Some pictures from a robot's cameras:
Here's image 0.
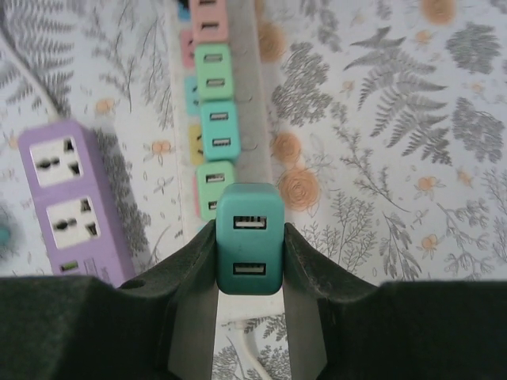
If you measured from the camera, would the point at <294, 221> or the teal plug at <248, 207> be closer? the teal plug at <248, 207>
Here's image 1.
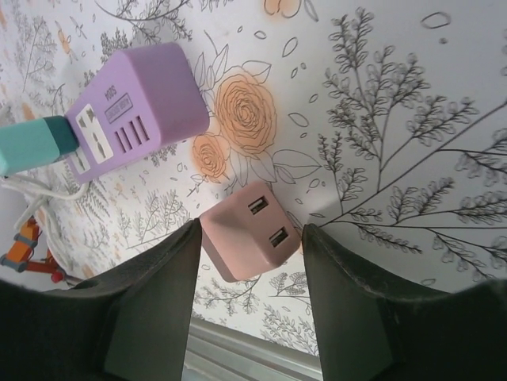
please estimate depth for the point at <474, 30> 8.2 cm
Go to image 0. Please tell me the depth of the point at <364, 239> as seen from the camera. 29.8 cm
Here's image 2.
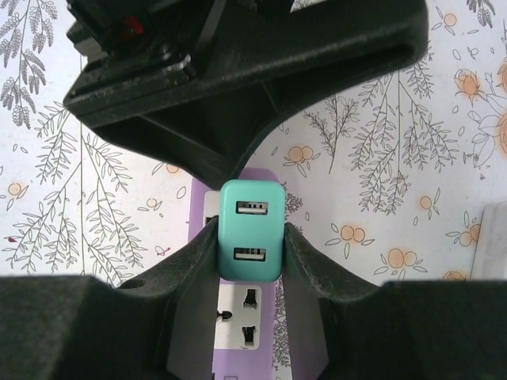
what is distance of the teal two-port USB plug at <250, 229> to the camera 12.0 cm
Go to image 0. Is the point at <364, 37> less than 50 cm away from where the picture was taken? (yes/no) yes
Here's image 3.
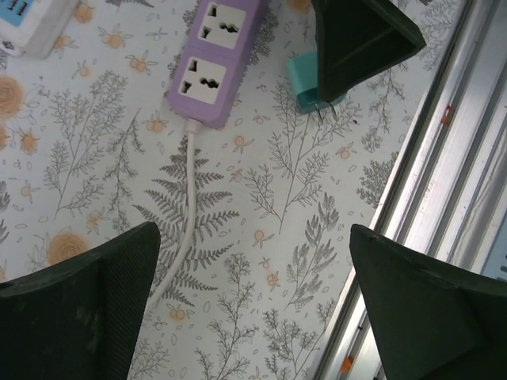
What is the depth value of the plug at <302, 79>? 25.8 cm
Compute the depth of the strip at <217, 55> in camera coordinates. 26.1 cm
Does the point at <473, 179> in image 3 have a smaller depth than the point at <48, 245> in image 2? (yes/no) no
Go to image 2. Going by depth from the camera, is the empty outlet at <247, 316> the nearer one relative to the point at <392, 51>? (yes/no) no
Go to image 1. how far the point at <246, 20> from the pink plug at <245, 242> 9.5 cm
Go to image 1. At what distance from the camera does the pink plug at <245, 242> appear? 14.4 cm
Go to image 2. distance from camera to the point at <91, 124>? 9.9 cm
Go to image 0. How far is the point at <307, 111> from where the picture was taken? 30.3 cm
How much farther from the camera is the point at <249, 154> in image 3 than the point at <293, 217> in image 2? 8.6 cm
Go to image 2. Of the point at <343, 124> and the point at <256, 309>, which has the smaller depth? the point at <256, 309>
